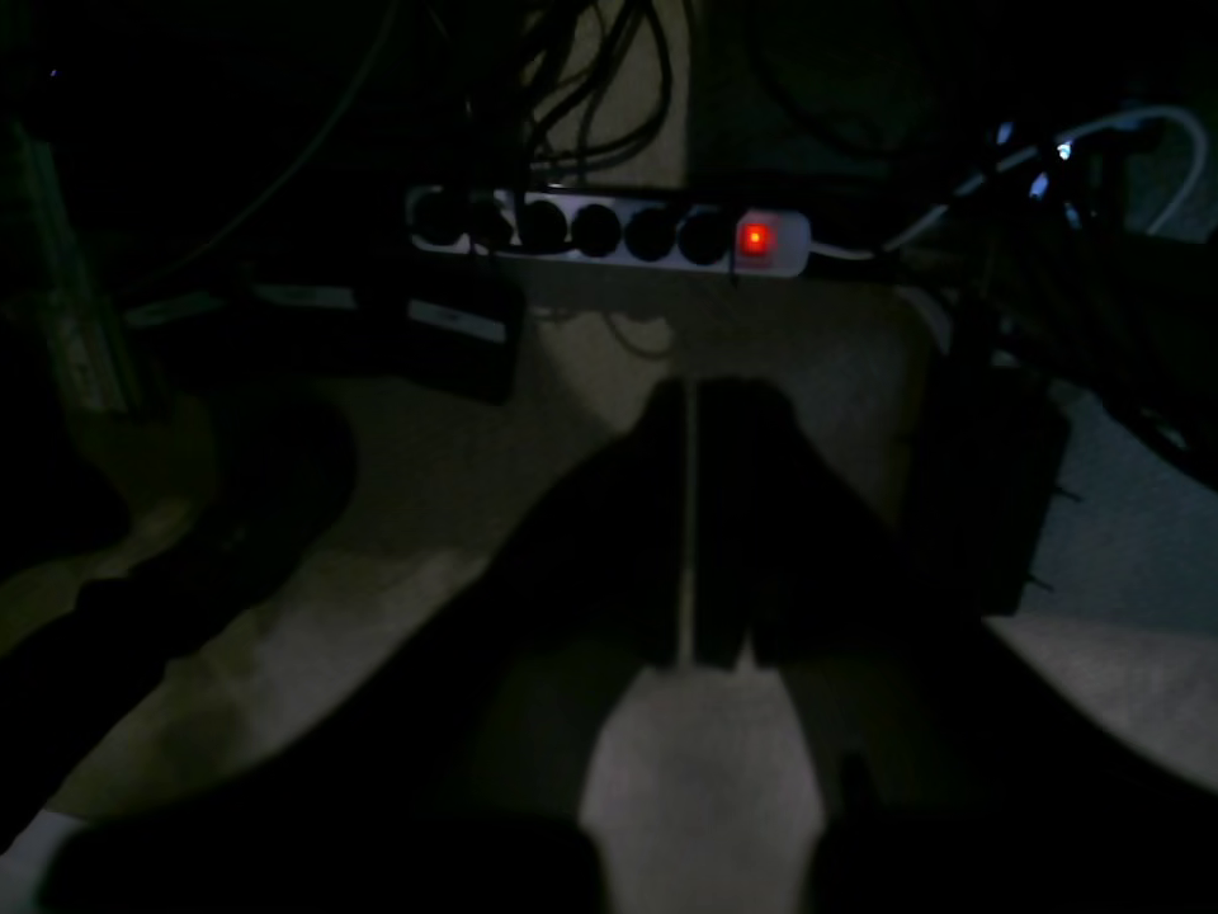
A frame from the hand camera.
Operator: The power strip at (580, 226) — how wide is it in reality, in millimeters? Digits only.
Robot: 48
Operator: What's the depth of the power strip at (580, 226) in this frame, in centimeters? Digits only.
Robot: 52.5
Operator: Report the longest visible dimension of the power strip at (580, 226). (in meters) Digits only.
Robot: 0.312
